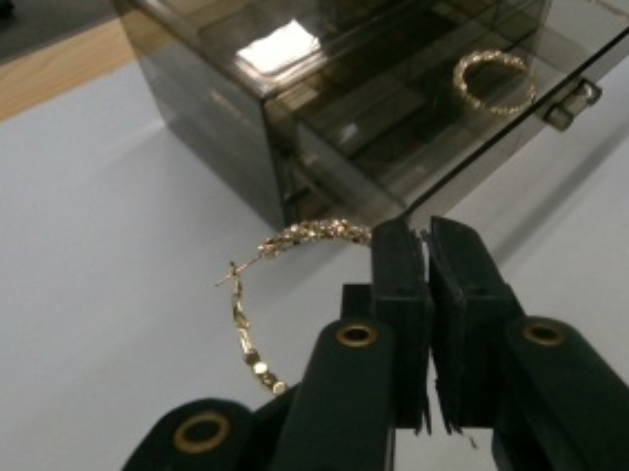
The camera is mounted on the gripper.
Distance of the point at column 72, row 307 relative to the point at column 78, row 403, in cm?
5.1 cm
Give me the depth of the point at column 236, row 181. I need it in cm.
Approximately 28.0 cm.
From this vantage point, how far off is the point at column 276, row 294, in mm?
Estimated at 260 mm.
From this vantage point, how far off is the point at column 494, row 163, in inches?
7.8 in, roughly.
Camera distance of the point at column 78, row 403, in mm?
That's 236 mm.
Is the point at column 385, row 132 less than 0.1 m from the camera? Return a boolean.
false
